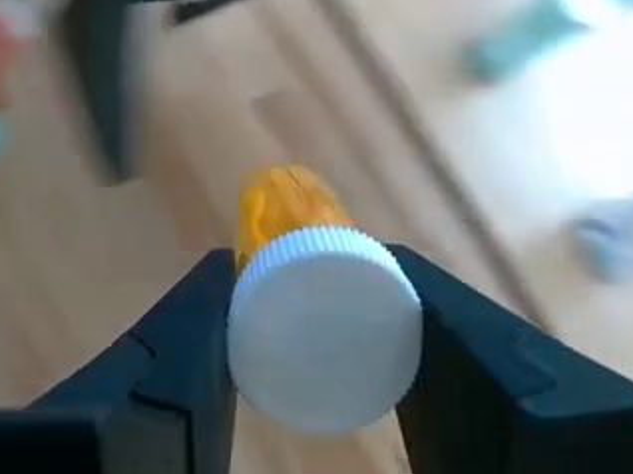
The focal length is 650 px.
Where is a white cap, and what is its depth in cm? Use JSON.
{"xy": [325, 329], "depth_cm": 8.2}
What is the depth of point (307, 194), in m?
0.118
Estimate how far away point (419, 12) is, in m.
0.306
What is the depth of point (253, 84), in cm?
43.2
